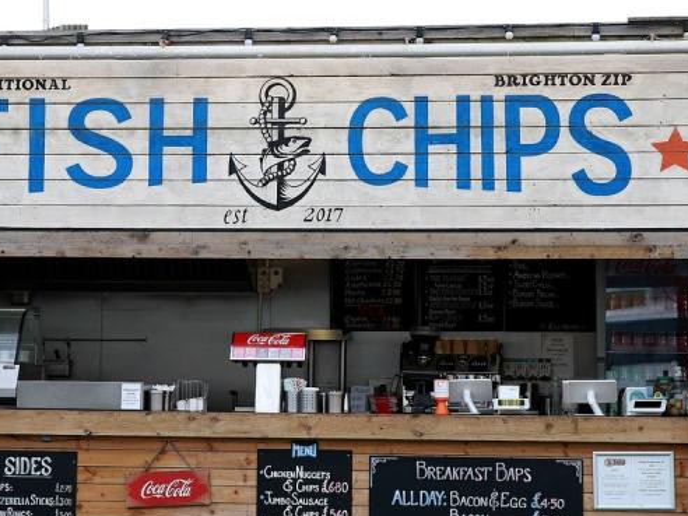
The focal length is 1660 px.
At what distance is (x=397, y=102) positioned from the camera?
10.1 m

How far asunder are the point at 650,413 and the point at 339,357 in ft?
9.77

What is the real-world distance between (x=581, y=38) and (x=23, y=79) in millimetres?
3450

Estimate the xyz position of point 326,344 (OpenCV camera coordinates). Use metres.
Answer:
(-0.13, 0.65, 12.45)

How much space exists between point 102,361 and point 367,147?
3405 mm

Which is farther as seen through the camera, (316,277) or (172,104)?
(316,277)

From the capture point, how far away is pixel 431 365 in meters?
12.3

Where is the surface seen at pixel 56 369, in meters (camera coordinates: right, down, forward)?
(-2.10, 0.82, 12.08)

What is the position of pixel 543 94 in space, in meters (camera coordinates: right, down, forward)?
(1.20, -0.99, 10.08)

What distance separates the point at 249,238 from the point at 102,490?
1782 mm

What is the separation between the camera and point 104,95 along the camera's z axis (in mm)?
10221

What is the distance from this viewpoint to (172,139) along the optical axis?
1018 centimetres

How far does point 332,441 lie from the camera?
10.1 m

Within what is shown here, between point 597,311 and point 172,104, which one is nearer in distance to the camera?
point 172,104

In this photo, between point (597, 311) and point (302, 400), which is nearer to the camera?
point (302, 400)

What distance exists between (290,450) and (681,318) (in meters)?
2.92

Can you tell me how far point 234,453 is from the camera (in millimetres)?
10058

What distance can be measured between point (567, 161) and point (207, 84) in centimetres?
224

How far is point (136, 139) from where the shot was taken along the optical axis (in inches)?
401

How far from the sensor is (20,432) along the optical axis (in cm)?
1011

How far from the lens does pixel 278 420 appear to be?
10029 millimetres
